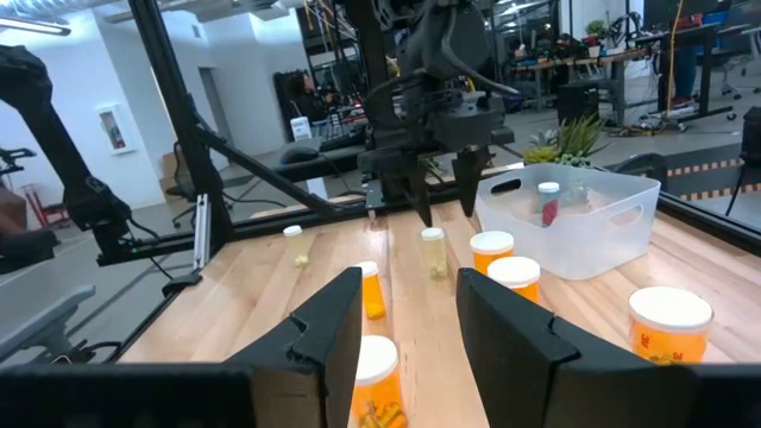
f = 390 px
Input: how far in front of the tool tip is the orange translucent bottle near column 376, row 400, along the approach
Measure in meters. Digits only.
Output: 0.107
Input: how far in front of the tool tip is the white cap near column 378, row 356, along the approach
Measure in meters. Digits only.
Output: 0.122
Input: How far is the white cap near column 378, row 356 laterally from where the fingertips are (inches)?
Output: left 0.4
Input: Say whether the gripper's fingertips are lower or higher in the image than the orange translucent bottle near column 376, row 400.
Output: higher
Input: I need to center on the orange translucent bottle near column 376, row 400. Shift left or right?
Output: left
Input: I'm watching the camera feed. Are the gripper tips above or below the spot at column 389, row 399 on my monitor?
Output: above
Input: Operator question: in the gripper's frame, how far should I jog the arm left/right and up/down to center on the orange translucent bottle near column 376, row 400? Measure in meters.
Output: left 0.012, down 0.156
